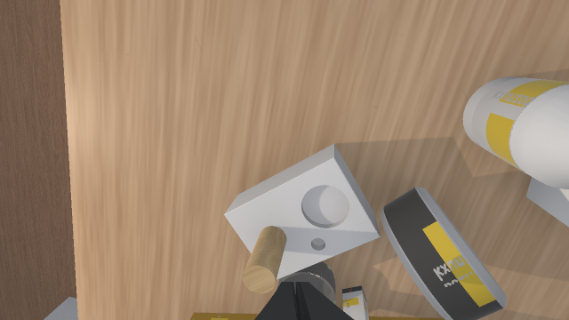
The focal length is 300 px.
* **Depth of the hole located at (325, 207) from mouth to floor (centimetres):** 0.6 centimeters
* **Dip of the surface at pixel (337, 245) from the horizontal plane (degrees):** 0°
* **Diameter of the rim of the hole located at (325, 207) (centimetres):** 3.4 centimeters
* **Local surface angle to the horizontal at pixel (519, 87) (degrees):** 90°
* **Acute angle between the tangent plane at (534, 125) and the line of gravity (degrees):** 30°
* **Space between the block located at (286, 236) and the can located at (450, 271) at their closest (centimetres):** 0.7 centimeters
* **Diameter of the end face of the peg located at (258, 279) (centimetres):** 2.1 centimeters
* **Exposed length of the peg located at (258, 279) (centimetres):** 4.6 centimeters
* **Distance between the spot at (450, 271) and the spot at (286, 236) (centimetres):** 10.7 centimeters
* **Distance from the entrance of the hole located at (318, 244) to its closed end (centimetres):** 0.6 centimeters
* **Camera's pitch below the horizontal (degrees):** 70°
